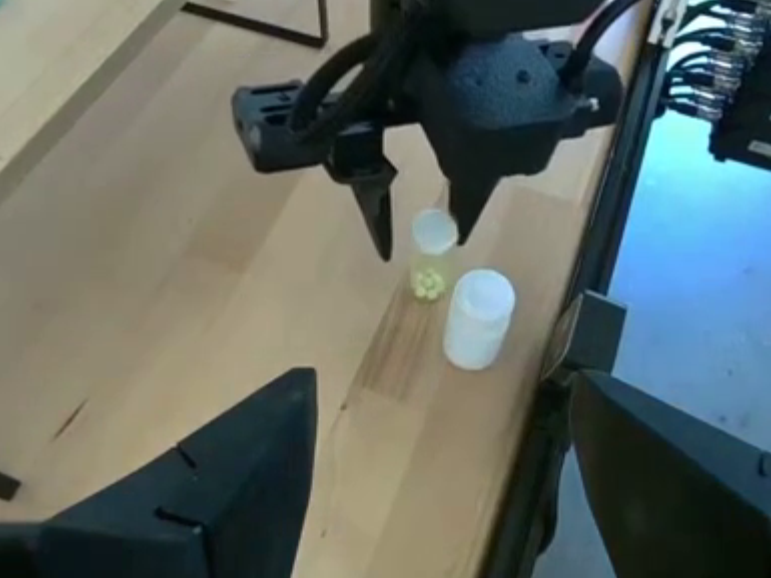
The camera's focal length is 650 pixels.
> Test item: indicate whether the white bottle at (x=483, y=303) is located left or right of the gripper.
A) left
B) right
B)
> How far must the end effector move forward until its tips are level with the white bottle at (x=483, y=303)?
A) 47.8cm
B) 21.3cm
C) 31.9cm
B)
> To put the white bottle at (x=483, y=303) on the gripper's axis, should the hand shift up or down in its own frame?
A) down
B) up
A)
